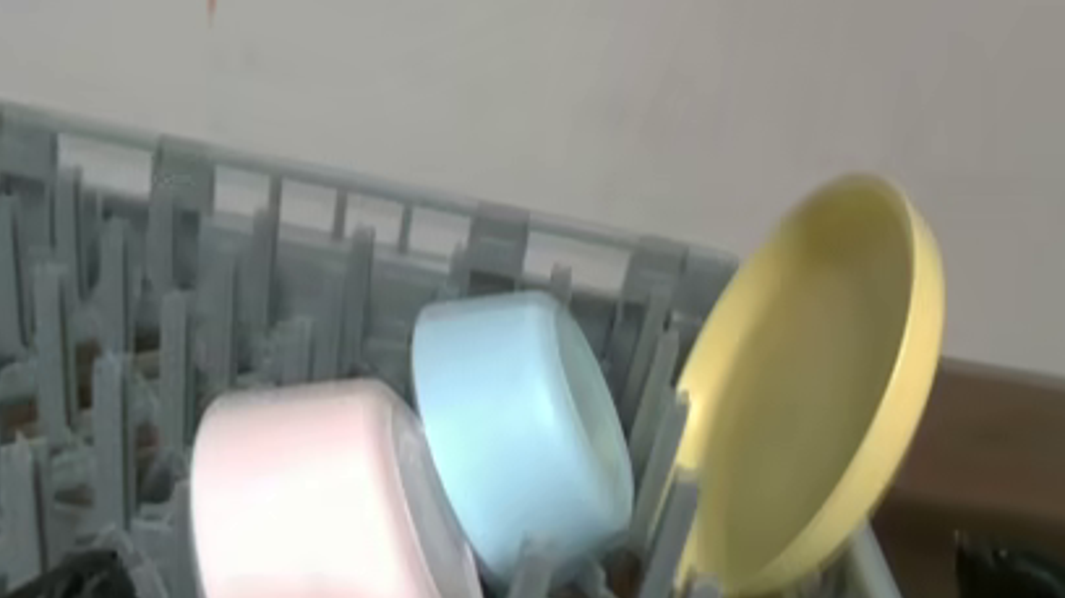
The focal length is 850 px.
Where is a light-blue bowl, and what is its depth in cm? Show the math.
Location: (525, 442)
Edge pixels: (482, 300), (565, 561)
Apparent size = sqrt((565 - 482)^2 + (561 - 300)^2) = 274 px
True size: about 10.0 cm
Depth = focal length * true size / apparent size = 850 * 10.0 / 274 = 31.0 cm
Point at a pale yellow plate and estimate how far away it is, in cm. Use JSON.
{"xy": [810, 364], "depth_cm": 36.2}
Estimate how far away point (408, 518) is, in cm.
22.0
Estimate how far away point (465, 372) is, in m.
0.295
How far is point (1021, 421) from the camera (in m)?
0.603
